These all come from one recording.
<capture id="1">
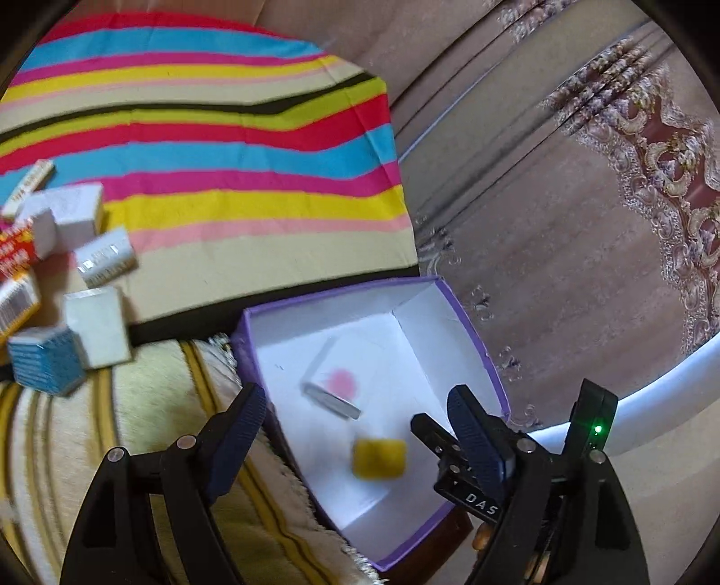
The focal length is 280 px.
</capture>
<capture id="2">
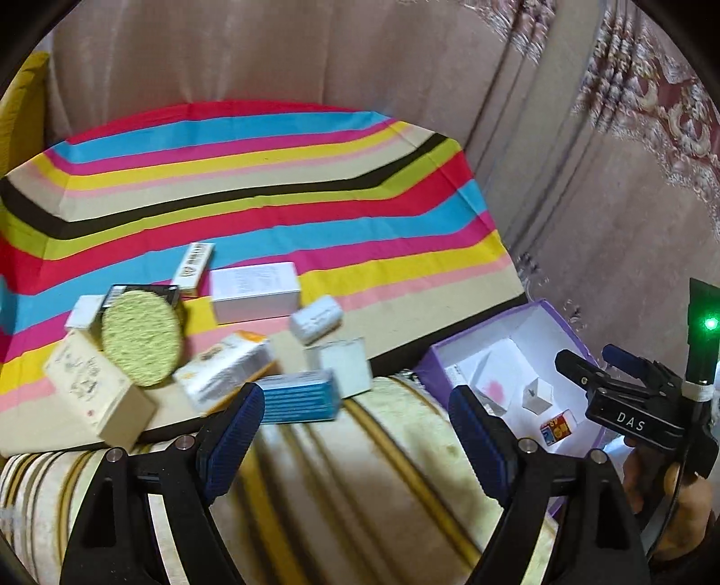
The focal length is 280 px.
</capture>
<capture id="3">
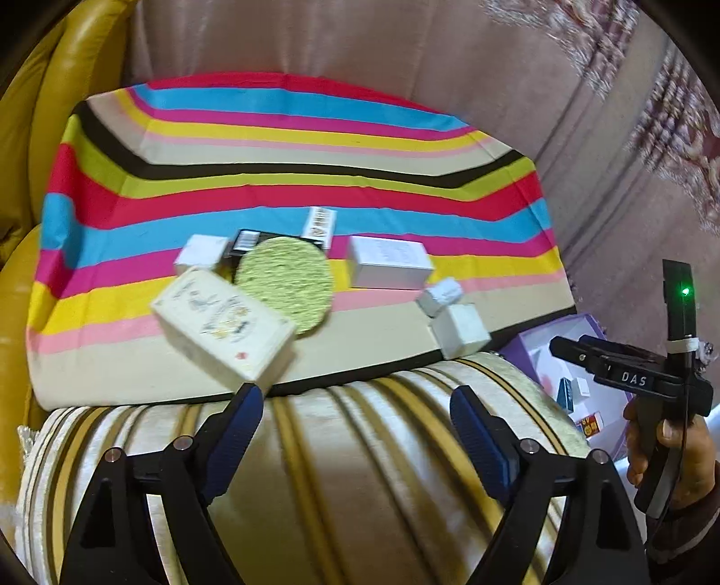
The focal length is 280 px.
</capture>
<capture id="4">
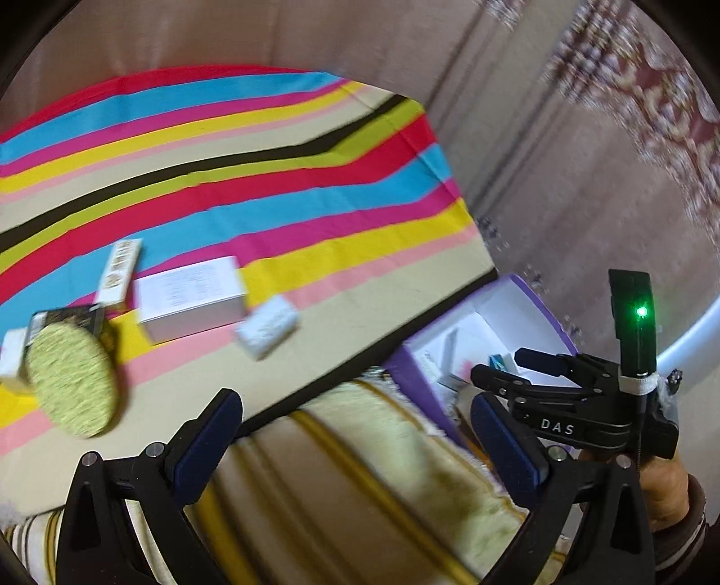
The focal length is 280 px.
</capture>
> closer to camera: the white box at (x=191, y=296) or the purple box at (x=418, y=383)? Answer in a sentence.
That would be the white box.
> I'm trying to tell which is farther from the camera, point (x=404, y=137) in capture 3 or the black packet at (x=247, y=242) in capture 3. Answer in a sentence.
Point (x=404, y=137) in capture 3, it's more distant.
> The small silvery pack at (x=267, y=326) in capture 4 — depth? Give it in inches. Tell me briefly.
About 7.4 inches.
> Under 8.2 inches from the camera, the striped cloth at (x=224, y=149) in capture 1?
no
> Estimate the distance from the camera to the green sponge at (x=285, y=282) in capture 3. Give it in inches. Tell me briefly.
Estimated at 8.1 inches.
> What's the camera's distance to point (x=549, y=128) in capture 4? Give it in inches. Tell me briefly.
Approximately 23.2 inches.
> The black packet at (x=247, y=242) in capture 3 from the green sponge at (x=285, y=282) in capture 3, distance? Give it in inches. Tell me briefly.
Around 2.3 inches.
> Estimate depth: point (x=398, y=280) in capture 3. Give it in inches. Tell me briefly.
11.0 inches, roughly.
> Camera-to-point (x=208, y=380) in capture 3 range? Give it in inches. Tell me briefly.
Roughly 7.1 inches.
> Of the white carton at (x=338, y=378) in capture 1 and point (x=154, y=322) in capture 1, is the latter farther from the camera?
no
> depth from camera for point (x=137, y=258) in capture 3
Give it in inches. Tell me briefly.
Close to 8.8 inches.
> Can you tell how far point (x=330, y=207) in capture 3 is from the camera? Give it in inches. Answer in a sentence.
I'd say 14.1 inches.
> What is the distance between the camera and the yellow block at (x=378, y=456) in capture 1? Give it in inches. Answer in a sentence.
I'd say 12.0 inches.
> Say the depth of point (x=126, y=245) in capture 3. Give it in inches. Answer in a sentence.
I'd estimate 8.9 inches.
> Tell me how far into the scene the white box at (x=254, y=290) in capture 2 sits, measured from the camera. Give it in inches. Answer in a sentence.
That's 9.2 inches.
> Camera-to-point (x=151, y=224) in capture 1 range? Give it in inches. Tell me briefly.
7.3 inches or so.
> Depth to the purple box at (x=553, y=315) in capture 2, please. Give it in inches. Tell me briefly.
15.4 inches or so.
